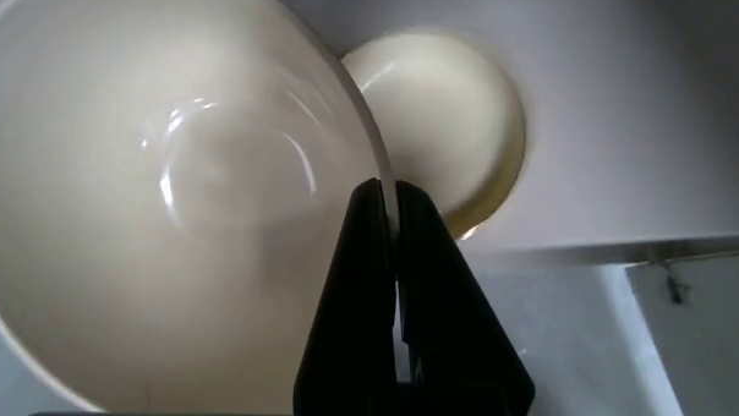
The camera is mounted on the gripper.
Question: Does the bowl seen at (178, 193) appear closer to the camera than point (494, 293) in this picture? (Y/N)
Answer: Y.

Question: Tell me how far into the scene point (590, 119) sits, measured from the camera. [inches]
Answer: It's about 9.2 inches away.

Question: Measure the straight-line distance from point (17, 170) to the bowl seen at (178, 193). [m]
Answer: Straight line: 0.060 metres.

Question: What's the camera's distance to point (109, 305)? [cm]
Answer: About 17.3 centimetres.

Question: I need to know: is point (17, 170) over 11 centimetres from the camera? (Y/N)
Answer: Y.

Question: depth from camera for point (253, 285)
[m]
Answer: Roughly 0.184 metres from the viewpoint.

